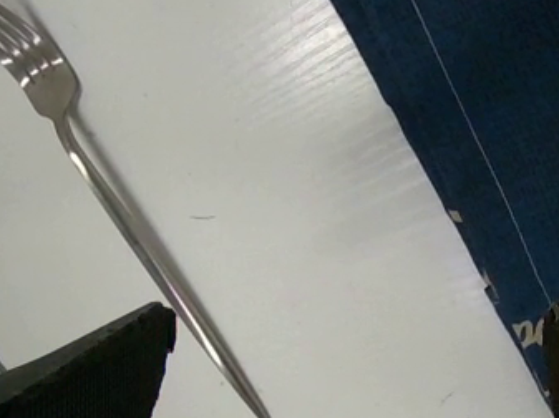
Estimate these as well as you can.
### please estimate depth for the bare table located at column 277, row 118
Report lengths in cm. No need to be exact.
25 cm.

### please estimate depth for the spot at pixel column 349, row 231
Report lengths in cm. No need to be exact.
25 cm.

### please estimate depth for the fork located at column 98, row 176
Report lengths in cm. No need to be exact.
29 cm.

